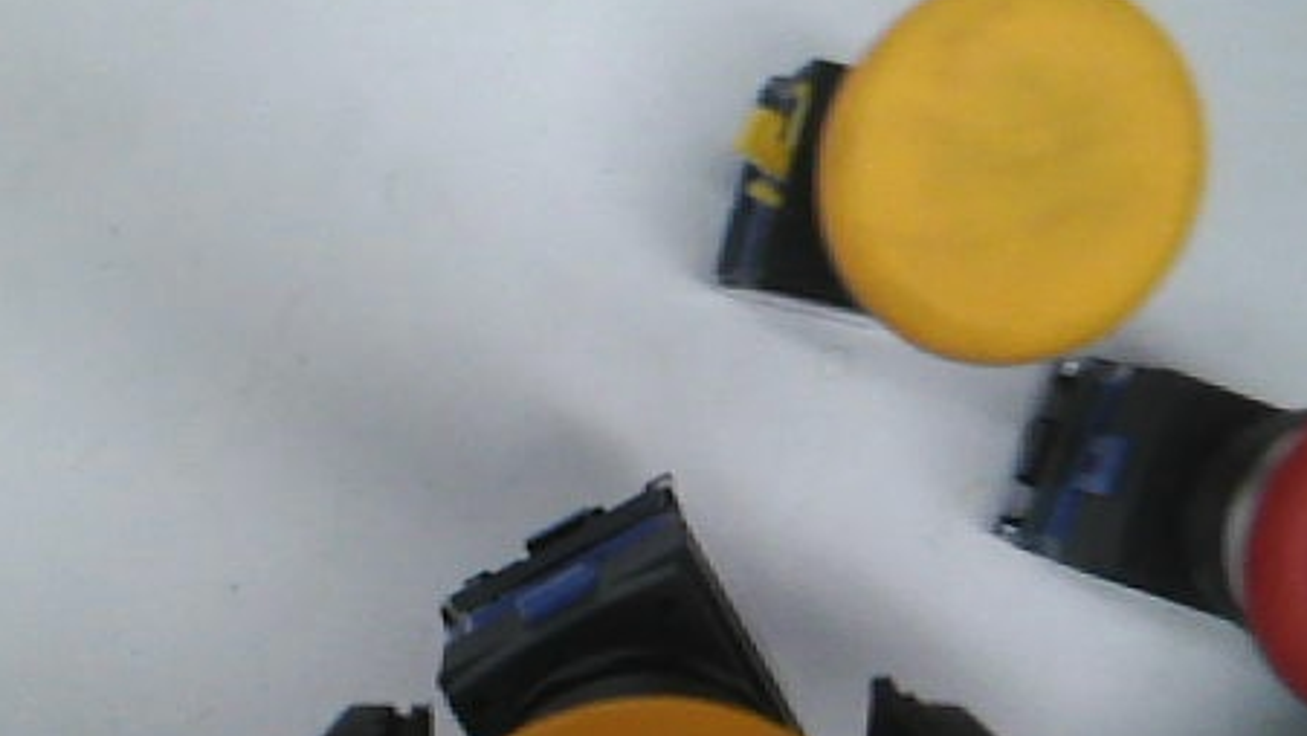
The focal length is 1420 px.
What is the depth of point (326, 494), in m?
0.207
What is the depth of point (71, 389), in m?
0.201
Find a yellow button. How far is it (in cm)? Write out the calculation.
Location: (1018, 134)
Edge pixels: (872, 309), (1155, 26)
Apparent size = sqrt((1155 - 872)**2 + (309 - 26)**2) = 400 px
Actual size ~ 3.7 cm
Depth = focal length * actual size / apparent size = 1420 * 3.7 / 400 = 13.1 cm
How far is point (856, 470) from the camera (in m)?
0.214
